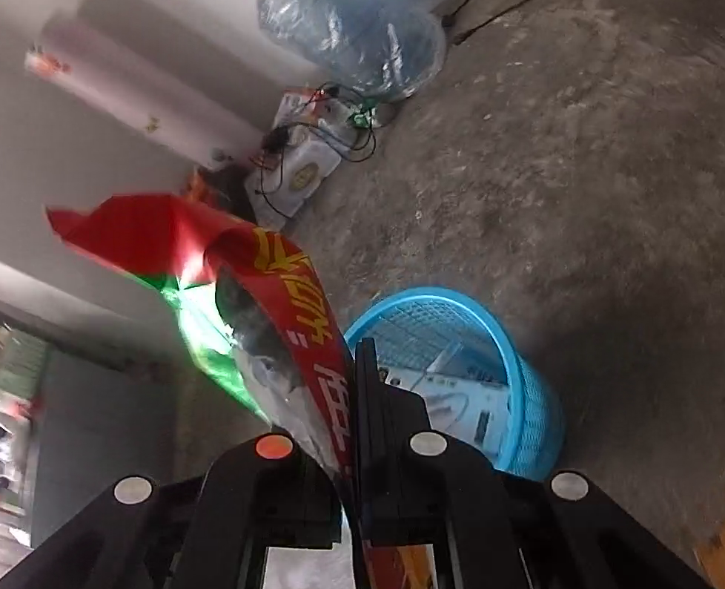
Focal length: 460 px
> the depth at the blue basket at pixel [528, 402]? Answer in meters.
0.363 meters.
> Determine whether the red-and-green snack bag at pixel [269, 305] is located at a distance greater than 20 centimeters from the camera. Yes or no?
No.
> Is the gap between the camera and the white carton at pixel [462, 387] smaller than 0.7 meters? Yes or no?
Yes.
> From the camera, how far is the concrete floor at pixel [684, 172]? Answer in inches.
18.2 inches.
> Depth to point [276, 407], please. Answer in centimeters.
9.2 centimeters.
